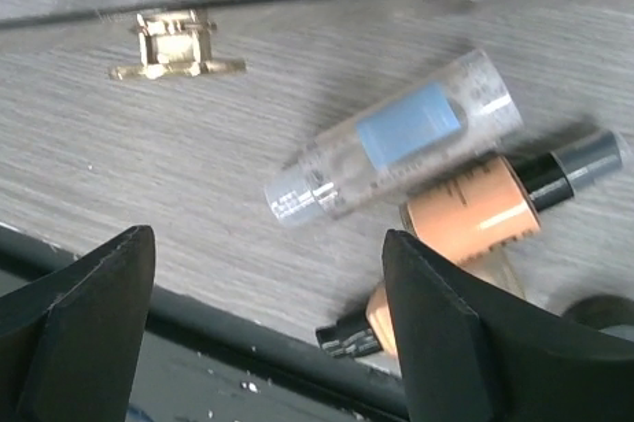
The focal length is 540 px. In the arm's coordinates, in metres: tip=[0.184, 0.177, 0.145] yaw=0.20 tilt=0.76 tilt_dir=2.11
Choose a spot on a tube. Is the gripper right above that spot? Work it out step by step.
Tube: at (494, 203)
Going straight down, the gripper lands at: (335, 178)
Offset right in the image ≈ 0.067 m
Offset up in the image ≈ -0.007 m
Image right, in the arm's axes = (cos(yaw), sin(yaw)) = (cos(0.20), sin(0.20)) = (0.980, 0.199)
Image up, in the arm's axes = (-sin(yaw), cos(yaw)) = (-0.199, 0.980)
Move = offset right × image right + offset up × image up = 0.067 × (0.980, 0.199) + (-0.007) × (-0.199, 0.980) = (0.067, 0.006) m
New position = tip + move = (0.184, 0.177) + (0.067, 0.006) = (0.251, 0.183) m
Length of the move = √(0.067² + 0.006²) = 0.067 m
Lined up (within 0.02 m)? 0.067 ≥ 0.02, so no
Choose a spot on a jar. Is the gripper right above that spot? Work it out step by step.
Jar: at (618, 317)
Going straight down, the gripper lands at: (335, 178)
Offset right in the image ≈ 0.123 m
Offset up in the image ≈ -0.060 m
Image right, in the arm's axes = (cos(yaw), sin(yaw)) = (cos(0.20), sin(0.20)) = (0.980, 0.199)
Image up, in the arm's axes = (-sin(yaw), cos(yaw)) = (-0.199, 0.980)
Move = offset right × image right + offset up × image up = 0.123 × (0.980, 0.199) + (-0.060) × (-0.199, 0.980) = (0.132, -0.034) m
New position = tip + move = (0.184, 0.177) + (0.132, -0.034) = (0.316, 0.143) m
Length of the move = √(0.132² + (-0.034)²) = 0.136 m
Lined up (within 0.02 m)? 0.136 ≥ 0.02, so no
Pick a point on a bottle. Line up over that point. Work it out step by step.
Bottle: at (390, 156)
Going straight down, the gripper lands at: (335, 178)
Offset right in the image ≈ 0.024 m
Offset up in the image ≈ 0.011 m
Image right, in the arm's axes = (cos(yaw), sin(yaw)) = (cos(0.20), sin(0.20)) = (0.980, 0.199)
Image up, in the arm's axes = (-sin(yaw), cos(yaw)) = (-0.199, 0.980)
Move = offset right × image right + offset up × image up = 0.024 × (0.980, 0.199) + 0.011 × (-0.199, 0.980) = (0.021, 0.016) m
New position = tip + move = (0.184, 0.177) + (0.021, 0.016) = (0.205, 0.193) m
Length of the move = √(0.021² + 0.016²) = 0.026 m
Lined up before moving (within 0.02 m)? 0.026 ≥ 0.02, so no
